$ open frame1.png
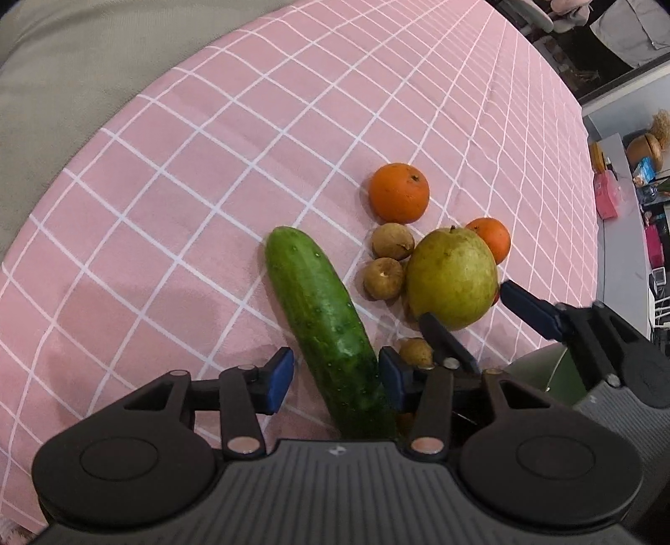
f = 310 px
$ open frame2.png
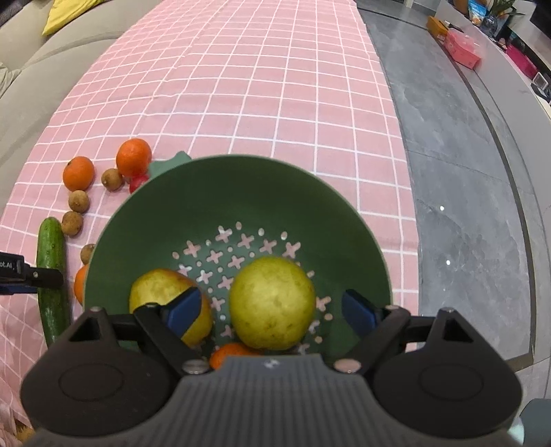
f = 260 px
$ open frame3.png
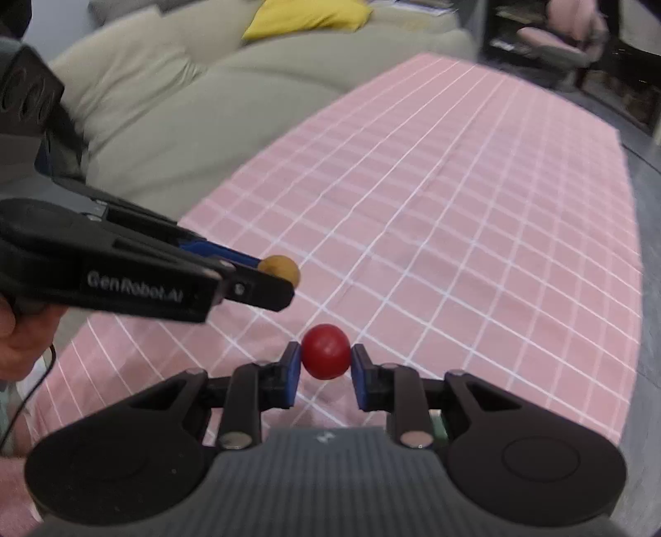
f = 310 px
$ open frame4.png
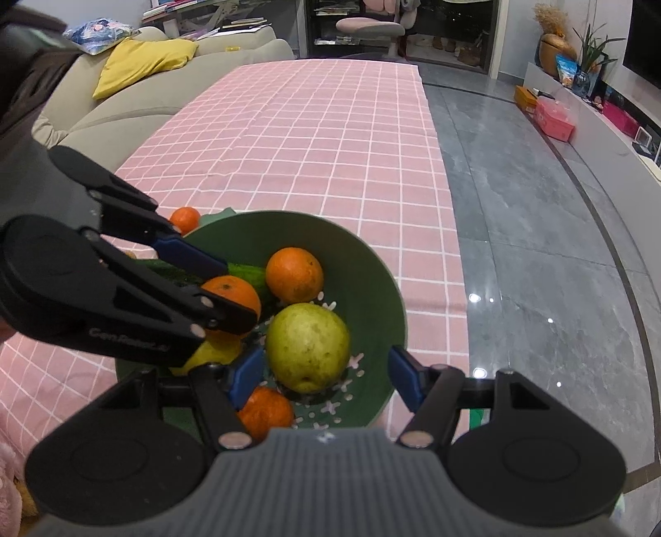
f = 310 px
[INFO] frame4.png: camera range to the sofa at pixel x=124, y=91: 33.5 inches
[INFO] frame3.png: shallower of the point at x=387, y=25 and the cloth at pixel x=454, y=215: The cloth at pixel x=454, y=215
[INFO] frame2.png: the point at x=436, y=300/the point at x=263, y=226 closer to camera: The point at x=263, y=226
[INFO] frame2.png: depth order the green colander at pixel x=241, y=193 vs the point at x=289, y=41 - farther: The point at x=289, y=41
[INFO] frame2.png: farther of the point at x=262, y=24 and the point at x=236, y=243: The point at x=262, y=24
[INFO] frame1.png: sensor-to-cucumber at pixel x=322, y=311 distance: 6.5 inches
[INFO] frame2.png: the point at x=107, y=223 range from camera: 6.0 inches
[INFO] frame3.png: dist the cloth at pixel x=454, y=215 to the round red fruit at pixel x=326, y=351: 10.8 inches
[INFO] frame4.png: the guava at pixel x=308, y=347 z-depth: 7.8 inches
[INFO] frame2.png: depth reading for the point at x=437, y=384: 1.7 inches
